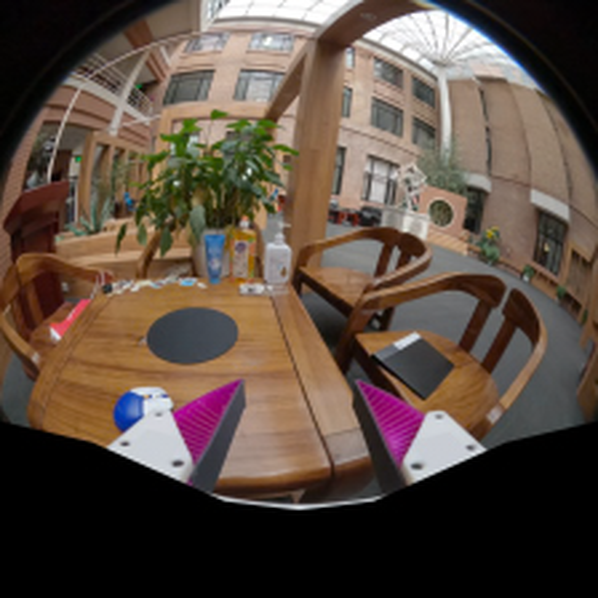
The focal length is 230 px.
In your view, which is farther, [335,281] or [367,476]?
[335,281]

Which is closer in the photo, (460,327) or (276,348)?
(276,348)

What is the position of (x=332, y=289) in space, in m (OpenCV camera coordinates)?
(0.171, -0.045, 1.202)

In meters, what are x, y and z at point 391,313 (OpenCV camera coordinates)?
(0.624, 0.104, 1.506)

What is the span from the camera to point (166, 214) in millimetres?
1011

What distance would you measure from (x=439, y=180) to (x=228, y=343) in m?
8.297

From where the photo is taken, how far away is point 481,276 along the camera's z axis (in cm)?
76.4

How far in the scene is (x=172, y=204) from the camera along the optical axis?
963 mm

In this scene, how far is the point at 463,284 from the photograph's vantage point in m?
0.843

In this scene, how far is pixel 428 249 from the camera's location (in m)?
1.129

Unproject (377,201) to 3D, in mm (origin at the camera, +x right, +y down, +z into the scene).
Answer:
(2421, -2991, 6507)

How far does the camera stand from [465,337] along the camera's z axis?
2.743ft

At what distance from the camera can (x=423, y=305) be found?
7.214 feet

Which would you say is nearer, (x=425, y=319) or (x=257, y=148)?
(x=257, y=148)

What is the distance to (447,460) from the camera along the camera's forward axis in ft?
0.190

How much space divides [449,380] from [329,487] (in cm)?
61.0

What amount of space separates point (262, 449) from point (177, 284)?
59.7 cm

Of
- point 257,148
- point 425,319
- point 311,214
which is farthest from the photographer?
point 425,319

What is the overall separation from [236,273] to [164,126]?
4778mm

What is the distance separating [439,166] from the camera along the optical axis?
5.776 meters

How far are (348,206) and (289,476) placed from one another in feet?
22.793

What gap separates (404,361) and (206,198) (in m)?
1.101

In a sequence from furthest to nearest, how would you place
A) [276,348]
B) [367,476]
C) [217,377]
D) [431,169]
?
1. [431,169]
2. [276,348]
3. [217,377]
4. [367,476]
